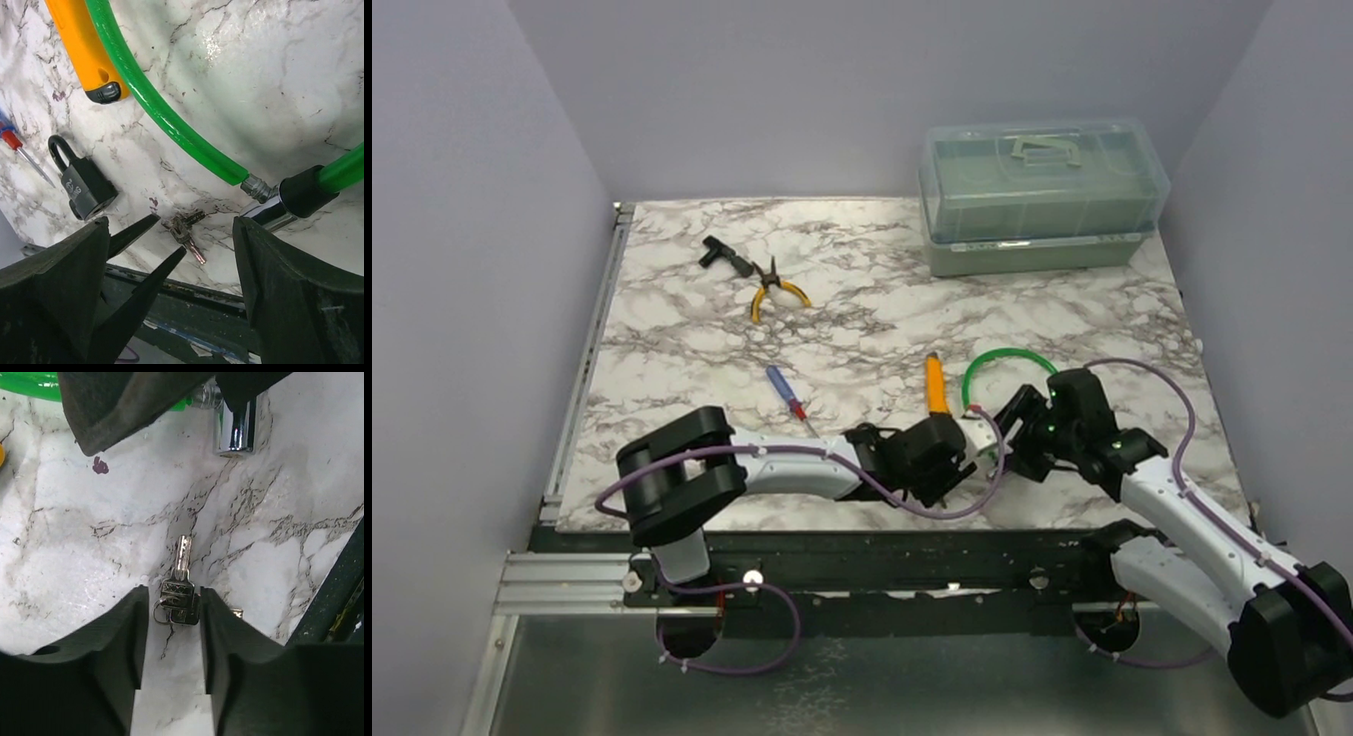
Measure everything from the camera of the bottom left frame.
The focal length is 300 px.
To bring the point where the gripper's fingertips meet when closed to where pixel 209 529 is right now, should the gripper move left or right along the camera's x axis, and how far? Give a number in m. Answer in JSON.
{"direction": "right", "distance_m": 0.019}

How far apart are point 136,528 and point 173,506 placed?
0.024 metres

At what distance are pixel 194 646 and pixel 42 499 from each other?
0.384 ft

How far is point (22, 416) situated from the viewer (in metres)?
0.154

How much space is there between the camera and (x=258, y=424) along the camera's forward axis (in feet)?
0.511

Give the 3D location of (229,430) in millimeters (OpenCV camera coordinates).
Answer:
(22, -58, 140)

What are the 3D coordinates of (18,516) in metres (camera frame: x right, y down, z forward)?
(-0.088, -0.020, 0.160)

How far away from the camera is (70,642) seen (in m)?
0.079

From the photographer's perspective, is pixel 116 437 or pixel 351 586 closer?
pixel 116 437

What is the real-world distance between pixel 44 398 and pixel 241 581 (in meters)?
0.130

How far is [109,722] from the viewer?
0.082 metres

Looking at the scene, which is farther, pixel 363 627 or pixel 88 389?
pixel 363 627

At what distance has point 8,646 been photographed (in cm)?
16.9

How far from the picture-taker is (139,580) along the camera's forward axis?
0.166m

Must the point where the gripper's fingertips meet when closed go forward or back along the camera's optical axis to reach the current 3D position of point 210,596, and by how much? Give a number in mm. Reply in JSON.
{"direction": "back", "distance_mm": 24}

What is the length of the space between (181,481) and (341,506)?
0.090 meters

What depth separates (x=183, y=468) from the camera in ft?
0.521

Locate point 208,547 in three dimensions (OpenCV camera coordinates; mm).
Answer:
(15, -4, 164)

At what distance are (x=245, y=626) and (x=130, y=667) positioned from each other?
4.7cm

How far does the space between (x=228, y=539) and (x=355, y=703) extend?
137mm

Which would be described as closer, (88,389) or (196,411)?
(88,389)

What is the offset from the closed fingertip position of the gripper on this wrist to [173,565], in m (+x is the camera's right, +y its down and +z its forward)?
(0.000, -0.015, 0.016)

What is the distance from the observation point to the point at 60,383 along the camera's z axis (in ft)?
0.230

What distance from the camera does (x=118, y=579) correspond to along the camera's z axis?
165 millimetres

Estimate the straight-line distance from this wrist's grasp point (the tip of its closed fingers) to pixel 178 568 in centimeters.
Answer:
2.1
